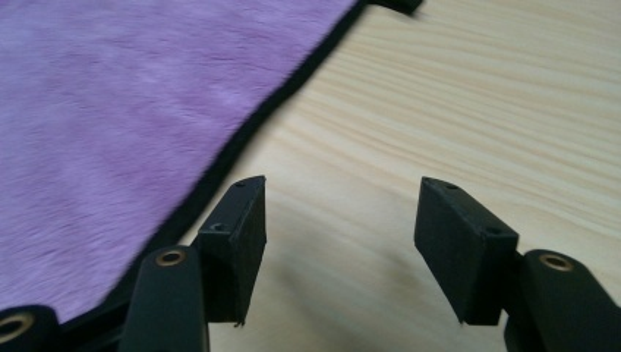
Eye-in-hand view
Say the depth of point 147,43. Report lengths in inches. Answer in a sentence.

Measured from the camera, point 147,43 is 7.1 inches away.

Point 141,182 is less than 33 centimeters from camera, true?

yep

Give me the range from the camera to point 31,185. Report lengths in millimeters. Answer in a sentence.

Point 31,185 is at a depth of 136 millimeters.

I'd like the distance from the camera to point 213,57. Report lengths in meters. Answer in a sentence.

Looking through the camera, point 213,57 is about 0.179 meters away.

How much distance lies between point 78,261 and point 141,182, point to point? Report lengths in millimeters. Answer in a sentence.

The estimated distance from point 141,182 to point 78,261 is 37 millimeters.

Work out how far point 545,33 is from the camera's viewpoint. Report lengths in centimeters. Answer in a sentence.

The estimated depth of point 545,33 from the camera is 18.7 centimeters.

